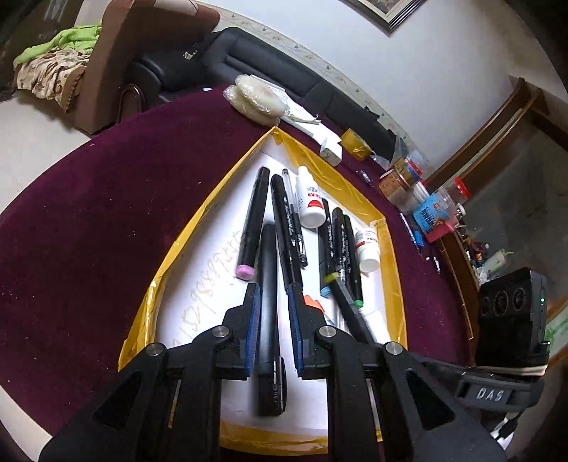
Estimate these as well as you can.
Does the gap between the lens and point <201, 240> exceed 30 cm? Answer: no
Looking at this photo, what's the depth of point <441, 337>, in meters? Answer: 0.348 m
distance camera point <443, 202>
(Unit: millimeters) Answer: 518 mm
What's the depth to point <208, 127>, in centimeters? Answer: 25.6 cm
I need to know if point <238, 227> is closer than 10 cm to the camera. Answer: no
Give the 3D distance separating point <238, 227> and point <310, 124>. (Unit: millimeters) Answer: 469 mm
